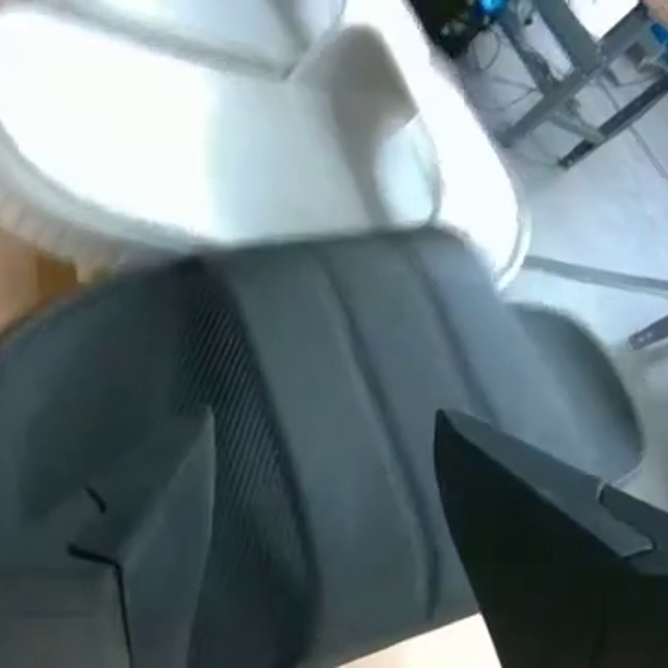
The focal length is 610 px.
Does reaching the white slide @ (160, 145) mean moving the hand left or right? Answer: Left
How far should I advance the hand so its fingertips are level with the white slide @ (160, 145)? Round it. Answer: 8 cm
